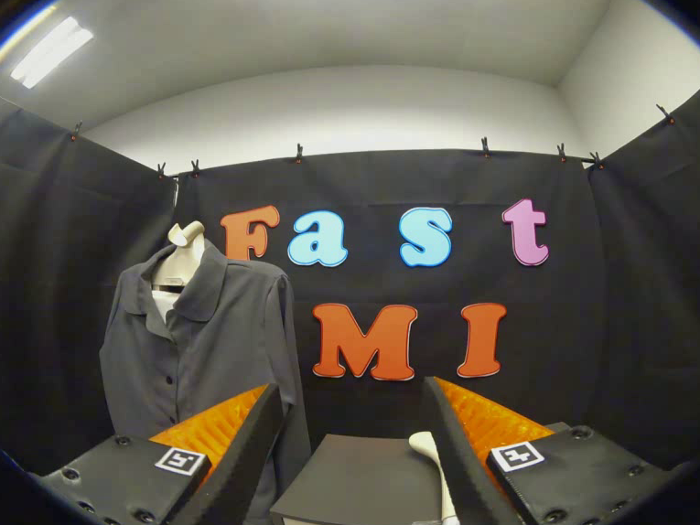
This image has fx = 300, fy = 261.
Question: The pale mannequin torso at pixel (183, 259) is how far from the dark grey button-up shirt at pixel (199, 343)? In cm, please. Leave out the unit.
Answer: 19.0

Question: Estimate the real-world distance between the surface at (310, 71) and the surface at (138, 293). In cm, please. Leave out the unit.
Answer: 224.4

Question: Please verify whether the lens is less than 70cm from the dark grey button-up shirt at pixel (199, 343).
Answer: yes

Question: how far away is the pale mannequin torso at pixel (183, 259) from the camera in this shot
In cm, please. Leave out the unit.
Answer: 49.9

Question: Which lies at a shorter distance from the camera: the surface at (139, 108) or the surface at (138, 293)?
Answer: surface at (138, 293)

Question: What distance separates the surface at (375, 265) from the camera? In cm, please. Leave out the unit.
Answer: 109.5

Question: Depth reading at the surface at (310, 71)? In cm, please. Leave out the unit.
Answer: 182.7

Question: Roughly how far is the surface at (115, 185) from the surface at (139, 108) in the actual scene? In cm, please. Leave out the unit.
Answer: 206.3

